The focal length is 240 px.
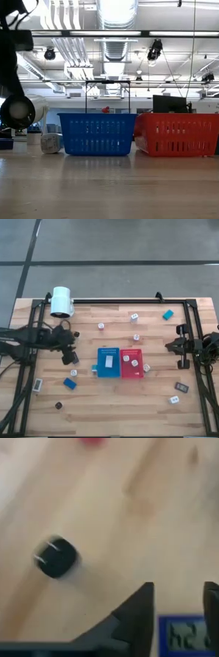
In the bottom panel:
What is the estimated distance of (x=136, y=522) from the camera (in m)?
0.231

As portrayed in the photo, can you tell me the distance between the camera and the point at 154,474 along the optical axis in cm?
24.0

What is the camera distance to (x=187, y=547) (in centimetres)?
21.4

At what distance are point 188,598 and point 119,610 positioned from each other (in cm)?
14.5

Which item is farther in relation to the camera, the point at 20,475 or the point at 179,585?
the point at 20,475

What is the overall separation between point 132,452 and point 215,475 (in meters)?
0.091

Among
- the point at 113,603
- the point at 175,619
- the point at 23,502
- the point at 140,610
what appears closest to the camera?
the point at 140,610

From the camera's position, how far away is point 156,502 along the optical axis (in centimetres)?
23.2

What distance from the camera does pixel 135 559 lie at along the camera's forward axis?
22.3 cm

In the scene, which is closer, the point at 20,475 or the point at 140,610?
the point at 140,610

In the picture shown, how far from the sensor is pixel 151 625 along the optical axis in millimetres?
87

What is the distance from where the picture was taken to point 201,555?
0.687 ft

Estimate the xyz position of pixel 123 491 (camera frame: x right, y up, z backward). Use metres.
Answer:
(0.015, 0.057, -0.242)

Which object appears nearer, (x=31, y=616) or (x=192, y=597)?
(x=192, y=597)

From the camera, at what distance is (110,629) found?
6.4 cm

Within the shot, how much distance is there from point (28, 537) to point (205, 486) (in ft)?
0.596

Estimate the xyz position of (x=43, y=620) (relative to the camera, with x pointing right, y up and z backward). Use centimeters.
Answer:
(-5.7, -6.5, -22.7)

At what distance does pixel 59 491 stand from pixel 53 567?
9.3 centimetres

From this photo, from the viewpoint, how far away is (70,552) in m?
0.201

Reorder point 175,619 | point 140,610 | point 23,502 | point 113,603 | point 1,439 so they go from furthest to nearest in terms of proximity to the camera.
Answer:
point 1,439
point 23,502
point 113,603
point 175,619
point 140,610

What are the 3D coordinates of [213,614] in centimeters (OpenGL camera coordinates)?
(3.9, -2.6, -8.5)

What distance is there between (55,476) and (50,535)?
0.064 m

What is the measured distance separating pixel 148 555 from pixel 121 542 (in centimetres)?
2.9
